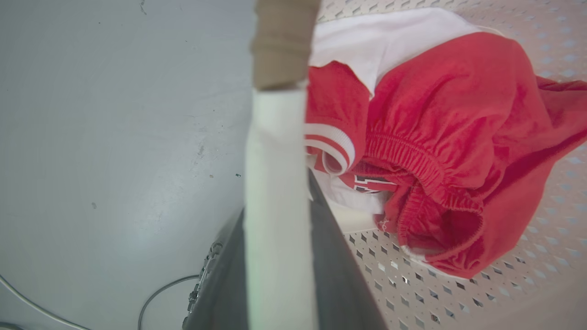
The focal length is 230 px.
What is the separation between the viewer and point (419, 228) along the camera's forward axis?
0.760 feet

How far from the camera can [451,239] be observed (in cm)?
22.2

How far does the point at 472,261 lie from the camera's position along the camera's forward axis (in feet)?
0.675

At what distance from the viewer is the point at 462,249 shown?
0.685ft

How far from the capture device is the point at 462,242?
21.1cm

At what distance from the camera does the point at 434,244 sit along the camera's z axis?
0.228 m

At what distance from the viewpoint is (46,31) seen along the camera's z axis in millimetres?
373

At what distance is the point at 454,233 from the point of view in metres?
0.222
